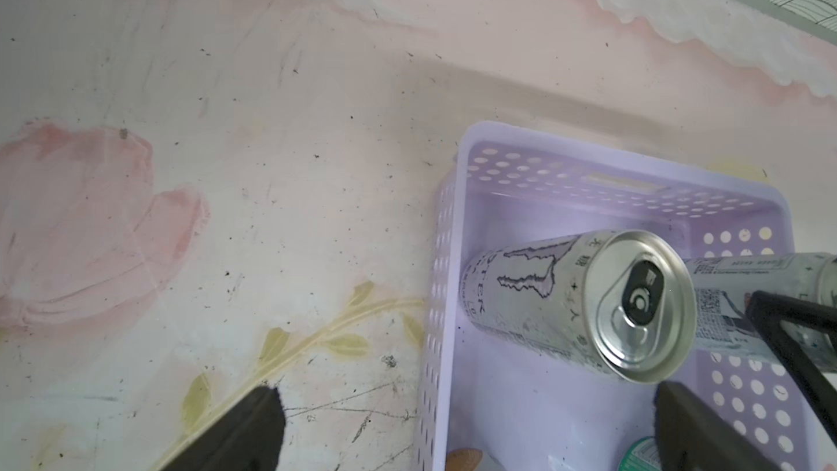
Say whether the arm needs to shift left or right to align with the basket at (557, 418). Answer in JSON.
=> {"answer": "right"}
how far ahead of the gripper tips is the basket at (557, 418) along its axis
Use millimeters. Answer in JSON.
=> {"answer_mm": 119}
